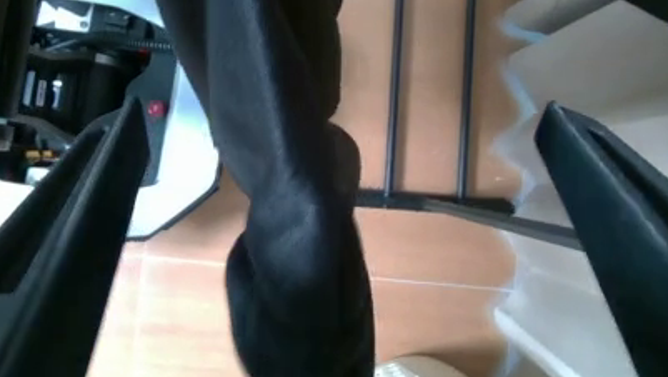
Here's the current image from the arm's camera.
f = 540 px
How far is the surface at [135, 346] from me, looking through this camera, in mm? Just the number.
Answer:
1190
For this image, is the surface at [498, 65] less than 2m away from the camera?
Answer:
yes
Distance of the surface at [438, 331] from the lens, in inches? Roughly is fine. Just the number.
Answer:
48
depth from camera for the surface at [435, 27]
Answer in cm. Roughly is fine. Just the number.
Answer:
117
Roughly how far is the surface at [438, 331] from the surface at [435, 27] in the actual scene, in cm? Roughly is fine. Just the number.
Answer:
67
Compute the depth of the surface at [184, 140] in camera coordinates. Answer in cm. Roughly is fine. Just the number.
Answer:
90
